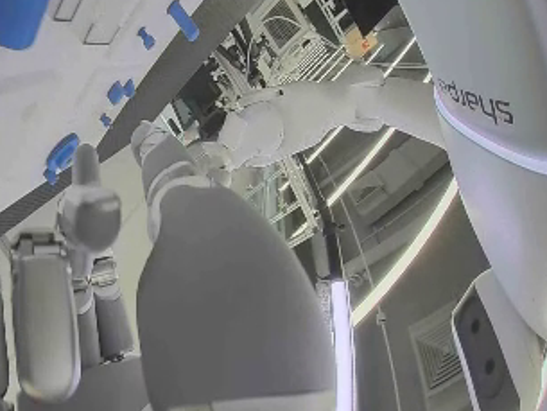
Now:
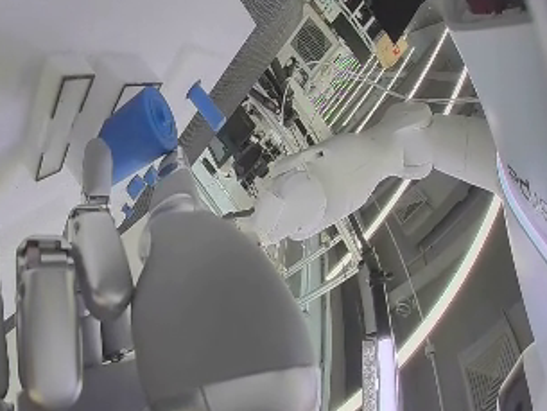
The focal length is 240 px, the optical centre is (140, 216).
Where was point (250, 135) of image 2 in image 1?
[215, 100]
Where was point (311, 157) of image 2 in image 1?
[272, 94]
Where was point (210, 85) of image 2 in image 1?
[189, 9]
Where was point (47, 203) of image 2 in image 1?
[47, 64]
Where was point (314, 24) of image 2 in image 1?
[287, 5]
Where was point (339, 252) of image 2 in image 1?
[296, 223]
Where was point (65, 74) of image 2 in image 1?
out of view
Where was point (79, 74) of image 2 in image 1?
out of view
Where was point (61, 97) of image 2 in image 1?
out of view
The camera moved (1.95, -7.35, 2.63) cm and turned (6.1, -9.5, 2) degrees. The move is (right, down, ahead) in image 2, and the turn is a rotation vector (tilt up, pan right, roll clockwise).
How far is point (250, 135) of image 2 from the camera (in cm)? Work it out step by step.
In image 1: (215, 100)
Lens distortion: too large to triangulate
Depth by eye ~ 172.6 cm
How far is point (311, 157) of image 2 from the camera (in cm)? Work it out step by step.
In image 1: (272, 94)
Lens distortion: too large to triangulate
Depth by eye ~ 32.8 cm
